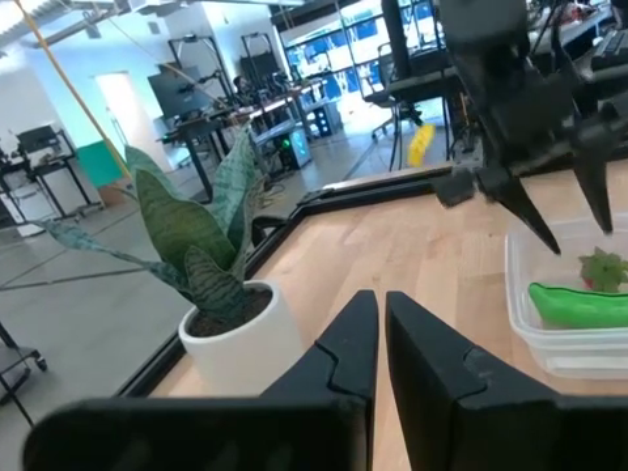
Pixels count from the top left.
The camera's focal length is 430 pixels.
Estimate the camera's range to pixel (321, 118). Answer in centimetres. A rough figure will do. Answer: Pixel (321, 118) sits about 551cm away.
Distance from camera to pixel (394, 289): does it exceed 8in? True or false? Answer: True.
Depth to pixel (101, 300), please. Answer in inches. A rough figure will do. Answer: That's 141in.
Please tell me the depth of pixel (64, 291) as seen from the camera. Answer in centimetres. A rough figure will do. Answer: About 414cm.
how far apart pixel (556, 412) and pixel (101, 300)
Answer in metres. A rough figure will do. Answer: Roughly 3.99m.
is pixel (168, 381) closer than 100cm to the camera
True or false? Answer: True.
